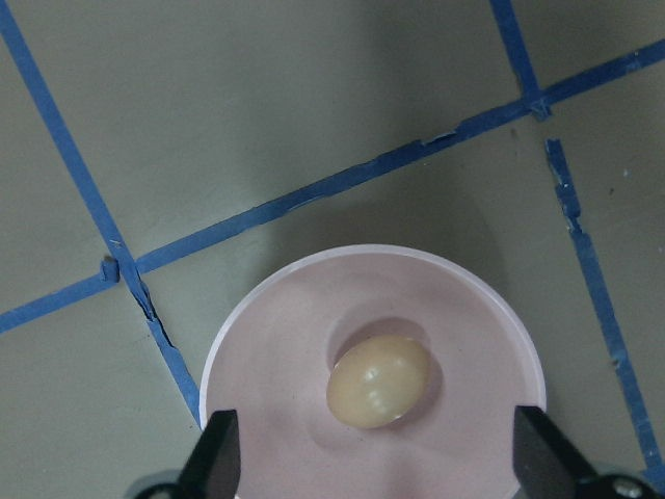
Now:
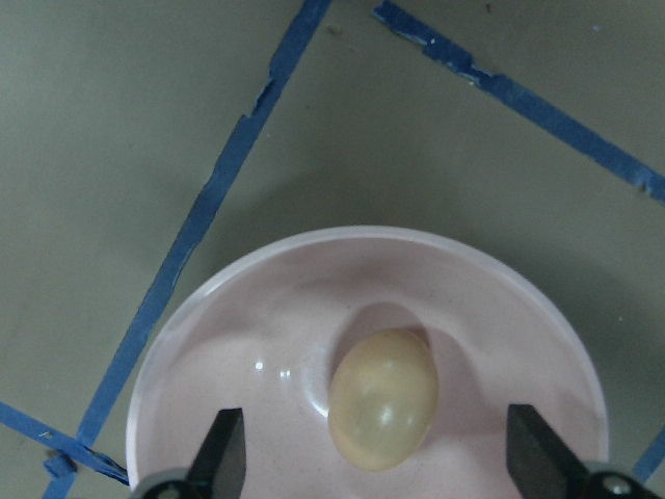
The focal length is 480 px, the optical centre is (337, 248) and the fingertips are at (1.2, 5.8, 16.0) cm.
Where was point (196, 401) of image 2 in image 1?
[262, 308]
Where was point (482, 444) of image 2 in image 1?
[411, 452]
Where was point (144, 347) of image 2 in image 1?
[235, 236]
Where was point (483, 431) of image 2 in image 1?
[418, 444]
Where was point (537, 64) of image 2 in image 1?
[612, 244]
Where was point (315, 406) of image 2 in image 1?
[319, 354]
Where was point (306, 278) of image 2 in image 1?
[386, 272]
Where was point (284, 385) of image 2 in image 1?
[311, 326]
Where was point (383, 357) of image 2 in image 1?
[398, 355]
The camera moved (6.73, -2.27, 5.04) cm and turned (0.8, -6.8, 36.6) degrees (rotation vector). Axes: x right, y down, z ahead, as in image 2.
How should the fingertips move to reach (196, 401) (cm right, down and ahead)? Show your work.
Same point in image 1: (262, 308)
Lens distortion: small
Without the rotation = (262, 308) rotated by (-0.8, 6.8, -36.6) degrees = (368, 329)
Disparity in x = 368 - 196 = 172 px
Pixels from centre = 368 - 337 = 31 px
Depth = (focal length × move right - pixels from centre × move ahead) / disparity = (480 × 6.73 - 31 × 5.04) / 172 = (3230.4 - 156.24) / 172 = 3074.16 / 172 = 17.9 cm
Right of the camera = (x - centre x) × depth / focal length = (196 - 337) × 17.9 / 480 = -5.3 cm
Down from the camera = (y - centre y) × depth / focal length = (401 - 248) × 17.9 / 480 = 5.7 cm
From the fingertips = (right, down, depth) - fingertips = (-5.3, 5.7, 17.9) - (1.2, 5.8, 16.0) = (-6.5, -0.1, 1.9) cm
Is that point where the fingertips would close? no
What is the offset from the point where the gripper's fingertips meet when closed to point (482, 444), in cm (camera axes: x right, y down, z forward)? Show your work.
Same point in image 1: (411, 452)
Lens distortion: small
Without the rotation = (411, 452) rotated by (-0.8, 6.8, -36.6) degrees = (583, 361)
Disparity in x = 583 - 482 = 101 px
Pixels from centre = 583 - 337 = 246 px
Depth = (focal length × move right - pixels from centre × move ahead) / disparity = (480 × 6.73 - 246 × 5.04) / 101 = (3230.4 - 1239.84) / 101 = 1990.56 / 101 = 19.7 cm
Right of the camera = (x - centre x) × depth / focal length = (482 - 337) × 19.7 / 480 = 6.0 cm
Down from the camera = (y - centre y) × depth / focal length = (444 - 248) × 19.7 / 480 = 8.0 cm
From the fingertips = (right, down, depth) - fingertips = (6.0, 8.0, 19.7) - (1.2, 5.8, 16.0) = (4.8, 2.2, 3.7) cm
Is that point where the fingertips would close? no
